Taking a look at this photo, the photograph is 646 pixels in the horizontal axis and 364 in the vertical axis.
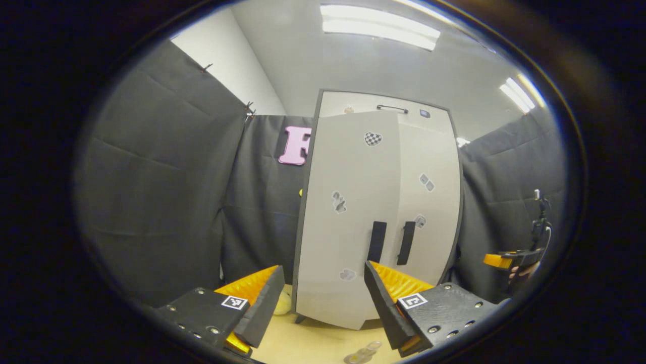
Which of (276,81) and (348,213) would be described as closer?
(348,213)

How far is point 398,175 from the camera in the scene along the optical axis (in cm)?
36.0

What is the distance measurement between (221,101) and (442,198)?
1428mm

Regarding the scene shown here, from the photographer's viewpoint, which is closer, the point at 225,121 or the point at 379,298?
the point at 379,298

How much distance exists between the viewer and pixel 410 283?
89 millimetres

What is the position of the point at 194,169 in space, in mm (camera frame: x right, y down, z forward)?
(-767, -101, 737)

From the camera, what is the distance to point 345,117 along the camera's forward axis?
0.479 meters

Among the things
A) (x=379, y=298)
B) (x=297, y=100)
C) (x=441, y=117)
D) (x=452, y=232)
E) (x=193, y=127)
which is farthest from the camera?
(x=297, y=100)

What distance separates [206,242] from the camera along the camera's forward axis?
30.88 inches

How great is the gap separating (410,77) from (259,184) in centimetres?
242.6

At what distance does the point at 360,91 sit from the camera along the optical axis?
566 millimetres

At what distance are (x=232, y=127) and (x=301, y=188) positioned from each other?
2.540ft

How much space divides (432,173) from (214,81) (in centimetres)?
140.3

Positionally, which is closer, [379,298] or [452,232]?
[379,298]

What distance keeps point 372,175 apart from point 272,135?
1010 millimetres

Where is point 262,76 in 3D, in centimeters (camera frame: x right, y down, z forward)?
(-88.0, -179.8, 175.1)

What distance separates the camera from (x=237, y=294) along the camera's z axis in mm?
79

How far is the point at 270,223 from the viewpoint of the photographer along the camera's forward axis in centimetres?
101.4

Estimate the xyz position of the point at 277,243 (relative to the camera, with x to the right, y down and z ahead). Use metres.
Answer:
(-0.305, 0.458, 0.991)

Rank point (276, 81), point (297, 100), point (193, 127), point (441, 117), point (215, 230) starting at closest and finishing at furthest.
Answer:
point (441, 117) < point (193, 127) < point (215, 230) < point (276, 81) < point (297, 100)

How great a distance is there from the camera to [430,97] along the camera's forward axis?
70.94 inches

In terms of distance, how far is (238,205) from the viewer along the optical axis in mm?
1011

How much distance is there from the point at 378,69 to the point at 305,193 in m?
2.227
